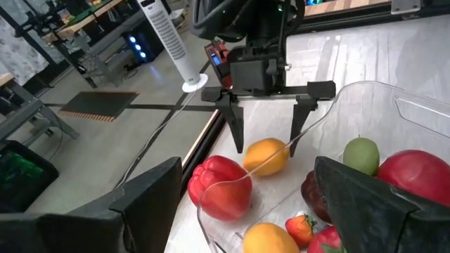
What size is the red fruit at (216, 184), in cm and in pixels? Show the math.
Actual span ≈ 8.9 cm
Edge pixels: (195, 168), (248, 208)
Apparent span = sqrt((248 - 195)^2 + (208 - 168)^2) = 66 px
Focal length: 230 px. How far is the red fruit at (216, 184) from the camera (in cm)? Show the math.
Distance from the camera = focal length * actual span / apparent span = 230 * 8.9 / 66 = 31.0 cm
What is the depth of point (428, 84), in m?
0.37
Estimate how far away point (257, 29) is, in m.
0.28
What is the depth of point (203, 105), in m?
2.09
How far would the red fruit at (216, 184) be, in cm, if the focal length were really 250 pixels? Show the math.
Distance from the camera = focal length * actual span / apparent span = 250 * 8.9 / 66 = 33.7 cm
